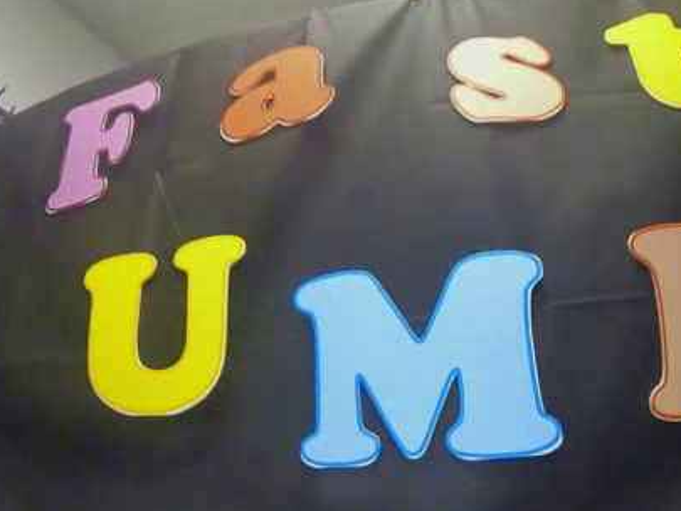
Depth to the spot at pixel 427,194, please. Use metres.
Looks like 0.806 m.
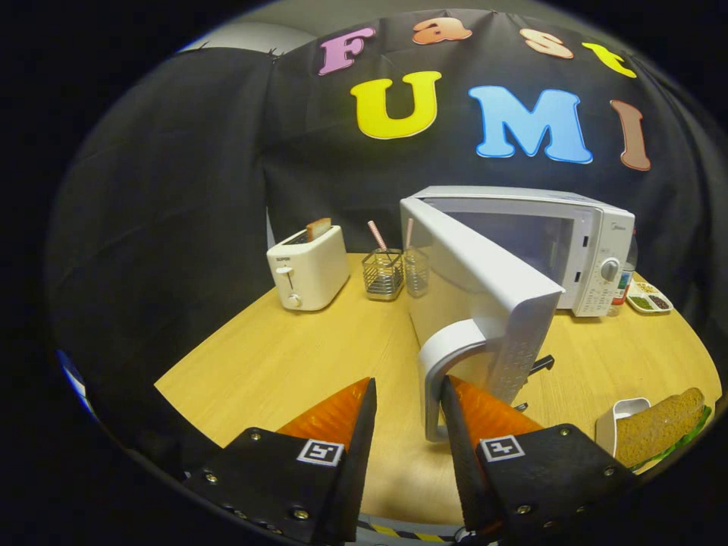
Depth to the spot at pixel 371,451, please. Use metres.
Looks like 0.219 m.
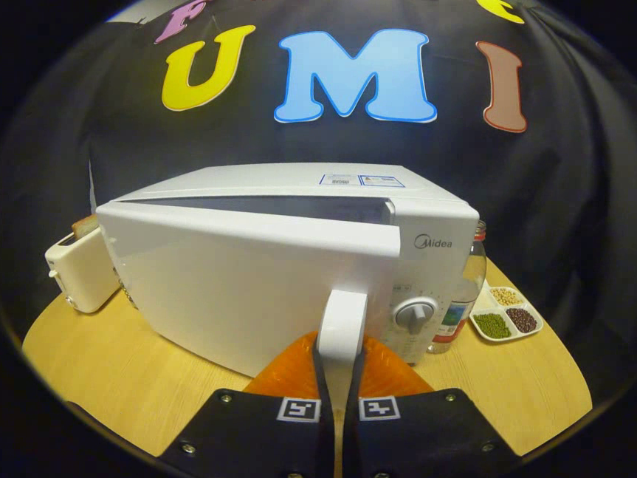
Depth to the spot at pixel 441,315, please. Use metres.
Looks like 0.199 m.
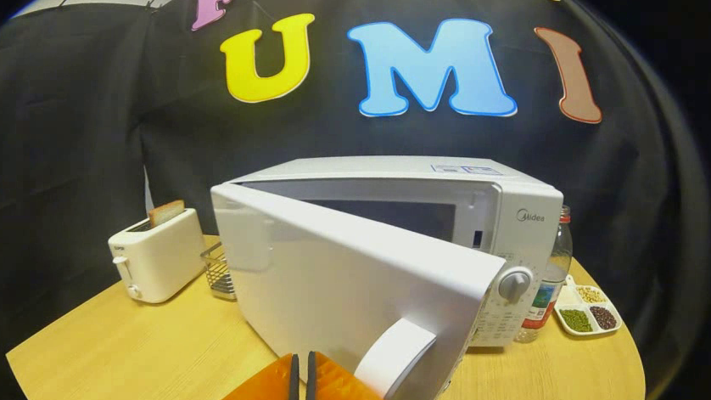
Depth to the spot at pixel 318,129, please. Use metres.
Looks like 0.676 m.
